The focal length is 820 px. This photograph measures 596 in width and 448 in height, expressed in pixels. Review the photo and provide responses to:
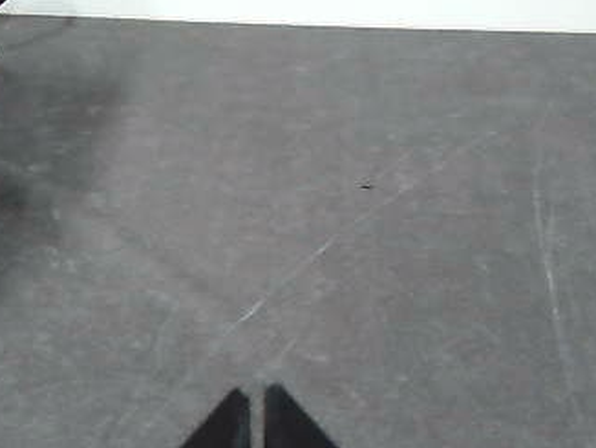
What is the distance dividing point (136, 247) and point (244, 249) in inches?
2.02

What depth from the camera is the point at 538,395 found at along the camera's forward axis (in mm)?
318

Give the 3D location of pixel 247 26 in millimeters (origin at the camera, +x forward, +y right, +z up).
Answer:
(682, -42, 164)

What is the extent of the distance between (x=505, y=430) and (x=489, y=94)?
1.075ft

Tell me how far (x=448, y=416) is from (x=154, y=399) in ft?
0.35

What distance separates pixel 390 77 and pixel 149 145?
7.93 inches

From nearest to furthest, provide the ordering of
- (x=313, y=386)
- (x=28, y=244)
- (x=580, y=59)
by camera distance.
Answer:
(x=313, y=386), (x=28, y=244), (x=580, y=59)

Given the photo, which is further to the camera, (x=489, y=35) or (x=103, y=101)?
(x=489, y=35)

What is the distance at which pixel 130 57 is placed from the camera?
60.3 centimetres

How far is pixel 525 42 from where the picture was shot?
2.224ft

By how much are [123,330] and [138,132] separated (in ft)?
0.63

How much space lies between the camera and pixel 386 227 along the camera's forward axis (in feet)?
1.36

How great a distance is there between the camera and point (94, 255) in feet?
1.24

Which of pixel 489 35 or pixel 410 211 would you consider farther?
pixel 489 35

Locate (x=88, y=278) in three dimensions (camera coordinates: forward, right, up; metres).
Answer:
(0.363, -0.093, -0.025)

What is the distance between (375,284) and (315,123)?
17.4cm

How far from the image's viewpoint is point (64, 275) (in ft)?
1.20

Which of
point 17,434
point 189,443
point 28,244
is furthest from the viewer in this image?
point 28,244

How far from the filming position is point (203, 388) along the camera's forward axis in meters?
0.31

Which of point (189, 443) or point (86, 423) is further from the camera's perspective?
point (86, 423)

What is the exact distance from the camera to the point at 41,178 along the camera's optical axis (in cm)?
44.1

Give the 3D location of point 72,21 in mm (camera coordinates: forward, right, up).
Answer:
(668, -185, 167)

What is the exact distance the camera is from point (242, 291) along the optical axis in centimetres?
36.2
